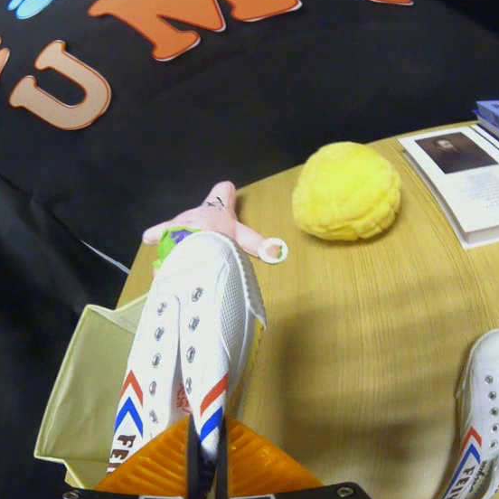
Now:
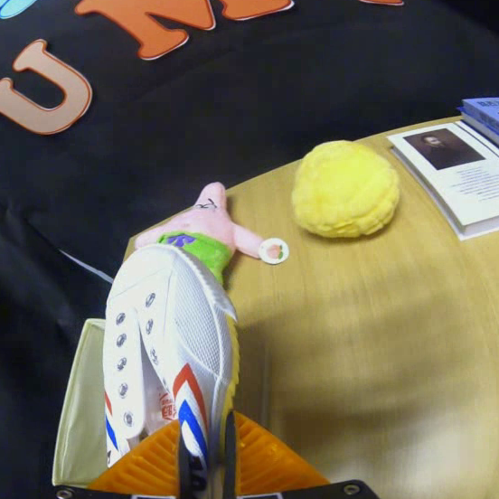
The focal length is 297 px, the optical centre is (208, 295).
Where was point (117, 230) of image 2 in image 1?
[133, 224]
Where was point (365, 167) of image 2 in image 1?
[365, 169]
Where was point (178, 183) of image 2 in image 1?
[187, 181]
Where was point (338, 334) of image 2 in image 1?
[324, 337]
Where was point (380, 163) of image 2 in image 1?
[381, 165]
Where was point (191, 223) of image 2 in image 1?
[194, 220]
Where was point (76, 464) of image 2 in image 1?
[60, 439]
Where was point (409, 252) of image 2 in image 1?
[408, 258]
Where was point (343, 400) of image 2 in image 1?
[320, 403]
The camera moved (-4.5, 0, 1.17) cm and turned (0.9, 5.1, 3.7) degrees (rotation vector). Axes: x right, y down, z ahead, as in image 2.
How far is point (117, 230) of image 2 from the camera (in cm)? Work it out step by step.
In image 1: (133, 224)
Lens distortion: too large to triangulate
Depth by eye ≈ 90.7 cm
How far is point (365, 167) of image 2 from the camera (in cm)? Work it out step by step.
In image 1: (365, 169)
Lens distortion: too large to triangulate
Depth by eye ≈ 30.7 cm
